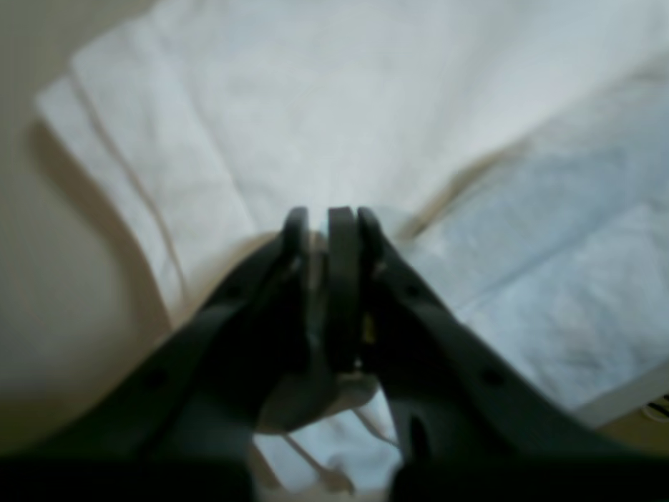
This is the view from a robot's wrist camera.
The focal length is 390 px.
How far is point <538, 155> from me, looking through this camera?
Looking through the camera, point <538, 155> is about 14.4 centimetres away.
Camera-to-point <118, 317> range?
The distance from the camera to point <118, 317> is 17.0 centimetres.
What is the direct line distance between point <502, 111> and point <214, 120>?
The direct distance between point <502, 111> and point <214, 120> works out to 10.8 centimetres.
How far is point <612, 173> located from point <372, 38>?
Straight-line distance, point <612, 173> to point <372, 38>: 10.1 centimetres.
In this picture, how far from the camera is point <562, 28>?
Point <562, 28> has a depth from the camera of 13.9 centimetres.
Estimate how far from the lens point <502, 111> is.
Looking through the camera, point <502, 111> is about 14.5 centimetres away.
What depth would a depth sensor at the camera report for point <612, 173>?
The camera's distance to point <612, 173> comes out to 14.4 centimetres.
